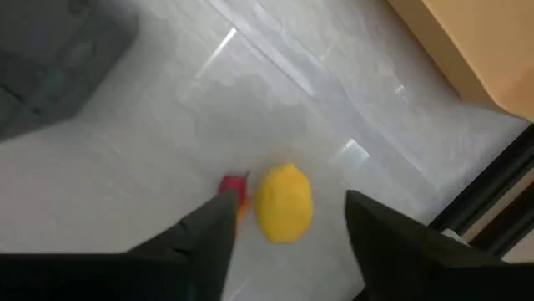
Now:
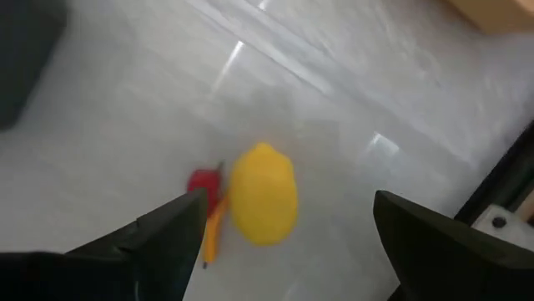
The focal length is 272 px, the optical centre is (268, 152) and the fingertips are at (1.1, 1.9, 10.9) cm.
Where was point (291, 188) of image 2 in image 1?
[309, 202]
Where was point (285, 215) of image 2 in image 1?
[301, 222]
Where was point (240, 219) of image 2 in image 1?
[264, 221]
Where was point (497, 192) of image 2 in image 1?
[453, 219]
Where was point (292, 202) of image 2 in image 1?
[308, 213]
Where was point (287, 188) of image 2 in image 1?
[306, 202]
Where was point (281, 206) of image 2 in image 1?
[299, 215]
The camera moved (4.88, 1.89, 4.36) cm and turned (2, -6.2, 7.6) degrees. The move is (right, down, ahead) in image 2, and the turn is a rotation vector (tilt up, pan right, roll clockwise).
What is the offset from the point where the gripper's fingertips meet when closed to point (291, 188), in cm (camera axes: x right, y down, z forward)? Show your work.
Same point in image 1: (309, 202)
Lens distortion: small
Without the rotation = (309, 202) rotated by (-2, 6.2, -7.6) degrees = (347, 205)
Disparity in x = 347 - 291 = 56 px
Pixels from centre = 347 - 268 = 79 px
Depth = (focal length · move right - pixels from centre · move ahead) / disparity = (272 · 4.88 - 79 · 4.36) / 56 = (1327.36 - 344.44) / 56 = 982.92 / 56 = 17.6 cm
Right of the camera = (x - centre x) · depth / focal length = (291 - 268) · 17.6 / 272 = 1.5 cm
Down from the camera = (y - centre y) · depth / focal length = (188 - 152) · 17.6 / 272 = 2.3 cm
From the fingertips = (right, down, depth) - fingertips = (1.5, 2.3, 17.6) - (1.1, 1.9, 10.9) = (0.4, 0.4, 6.7) cm
Would the fingertips close on that exact spot? no
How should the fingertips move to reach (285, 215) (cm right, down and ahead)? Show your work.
Same point in image 1: (301, 222)
Lens distortion: small
Without the rotation = (301, 222) rotated by (-2, 6.2, -7.6) degrees = (342, 227)
Disparity in x = 342 - 285 = 57 px
Pixels from centre = 342 - 268 = 74 px
Depth = (focal length · move right - pixels from centre · move ahead) / disparity = (272 · 4.88 - 74 · 4.36) / 57 = (1327.36 - 322.64) / 57 = 1004.72 / 57 = 17.6 cm
Right of the camera = (x - centre x) · depth / focal length = (285 - 268) · 17.6 / 272 = 1.1 cm
Down from the camera = (y - centre y) · depth / focal length = (215 - 152) · 17.6 / 272 = 4.1 cm
From the fingertips = (right, down, depth) - fingertips = (1.1, 4.1, 17.6) - (1.1, 1.9, 10.9) = (0.0, 2.2, 6.7) cm
Would the fingertips close on that exact spot? no
